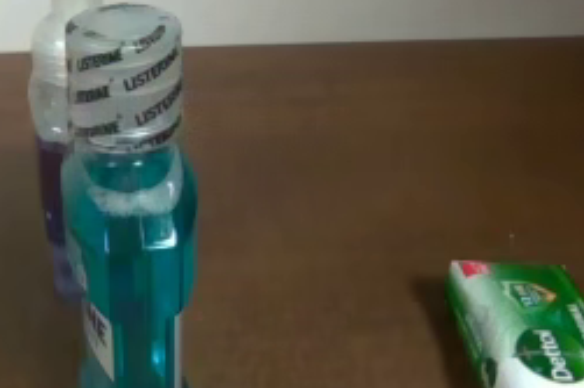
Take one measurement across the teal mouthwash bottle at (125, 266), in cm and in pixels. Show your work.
Physical size ≈ 3.4 cm
Opposite edges: (73, 266), (194, 266)
Apparent size = 194 − 73 = 121 px
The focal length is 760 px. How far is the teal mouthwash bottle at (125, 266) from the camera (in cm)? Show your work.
Depth = focal length × physical size ÷ apparent size = 760 × 3.4 ÷ 121 = 21.4 cm
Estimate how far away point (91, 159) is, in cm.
20.7
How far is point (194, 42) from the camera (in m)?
0.645
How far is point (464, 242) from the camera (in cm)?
40.6
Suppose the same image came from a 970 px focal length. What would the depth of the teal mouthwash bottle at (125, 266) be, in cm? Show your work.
Depth = focal length × physical size ÷ apparent size = 970 × 3.4 ÷ 121 = 27.3 cm
